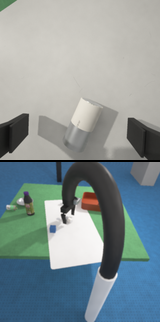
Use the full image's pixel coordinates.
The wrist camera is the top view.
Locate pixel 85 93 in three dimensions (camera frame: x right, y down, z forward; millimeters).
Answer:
(6, 16, 143)

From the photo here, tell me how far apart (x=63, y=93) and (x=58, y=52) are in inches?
1.90

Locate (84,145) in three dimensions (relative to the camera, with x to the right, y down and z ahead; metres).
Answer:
(0.004, 0.066, 0.121)

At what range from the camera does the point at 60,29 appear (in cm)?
14.3

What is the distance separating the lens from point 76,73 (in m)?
0.143

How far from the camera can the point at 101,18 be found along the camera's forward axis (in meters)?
0.143

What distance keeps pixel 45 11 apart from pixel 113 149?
0.184 m

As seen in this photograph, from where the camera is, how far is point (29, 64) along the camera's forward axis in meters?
0.143

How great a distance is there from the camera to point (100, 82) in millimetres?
143

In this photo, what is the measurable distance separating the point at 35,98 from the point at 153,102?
0.141 metres

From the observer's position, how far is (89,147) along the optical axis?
0.143 meters

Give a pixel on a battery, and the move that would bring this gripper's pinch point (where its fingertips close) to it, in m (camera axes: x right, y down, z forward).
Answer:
[82,125], offset (0.004, -0.006, -0.013)

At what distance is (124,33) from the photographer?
5.62 inches

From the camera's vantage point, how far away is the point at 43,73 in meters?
0.143

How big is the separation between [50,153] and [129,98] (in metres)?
0.115
